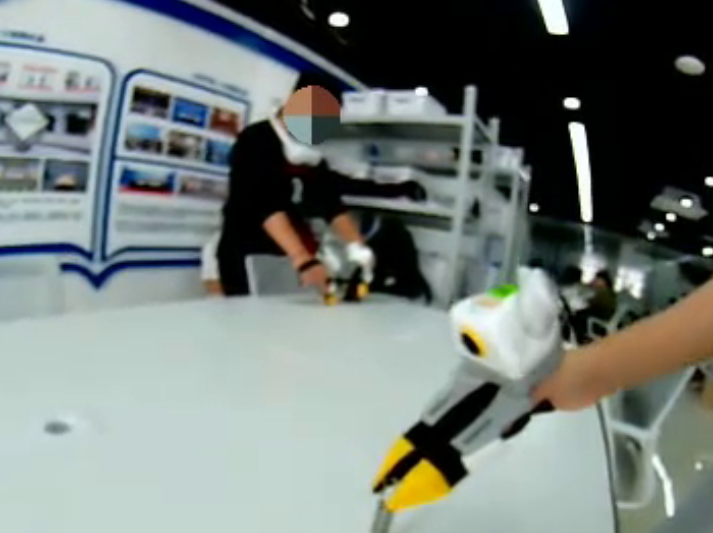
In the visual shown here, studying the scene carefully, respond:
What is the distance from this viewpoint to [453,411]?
0.33 metres

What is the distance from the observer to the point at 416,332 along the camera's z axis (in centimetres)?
129.4

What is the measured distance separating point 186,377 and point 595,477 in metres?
0.65

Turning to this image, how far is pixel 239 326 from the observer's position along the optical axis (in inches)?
40.70

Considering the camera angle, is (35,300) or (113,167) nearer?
(35,300)

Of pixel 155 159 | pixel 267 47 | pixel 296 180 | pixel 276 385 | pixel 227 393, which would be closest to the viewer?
pixel 227 393

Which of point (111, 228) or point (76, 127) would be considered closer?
point (76, 127)

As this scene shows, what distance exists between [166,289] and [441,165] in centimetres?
231.9

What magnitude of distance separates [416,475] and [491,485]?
225 millimetres

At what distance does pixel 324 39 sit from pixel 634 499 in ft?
11.79

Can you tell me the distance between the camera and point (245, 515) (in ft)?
1.08

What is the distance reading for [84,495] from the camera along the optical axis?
29.4cm

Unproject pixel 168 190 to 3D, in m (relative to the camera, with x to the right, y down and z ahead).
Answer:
(-1.071, -0.481, 2.333)

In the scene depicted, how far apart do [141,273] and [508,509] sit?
2337mm

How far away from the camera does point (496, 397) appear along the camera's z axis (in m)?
0.31

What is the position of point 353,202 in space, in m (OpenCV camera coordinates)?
(-0.014, -0.398, 2.664)

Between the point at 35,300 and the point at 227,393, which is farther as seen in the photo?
the point at 35,300

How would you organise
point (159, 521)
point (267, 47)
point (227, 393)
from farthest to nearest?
1. point (267, 47)
2. point (227, 393)
3. point (159, 521)

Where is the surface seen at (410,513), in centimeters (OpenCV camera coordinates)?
(6.0, 23.9, 37.3)

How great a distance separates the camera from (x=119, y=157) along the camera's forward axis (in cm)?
202.5

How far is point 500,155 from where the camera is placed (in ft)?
10.82

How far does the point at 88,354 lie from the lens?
25.77 inches

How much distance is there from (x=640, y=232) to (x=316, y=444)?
578.3 centimetres
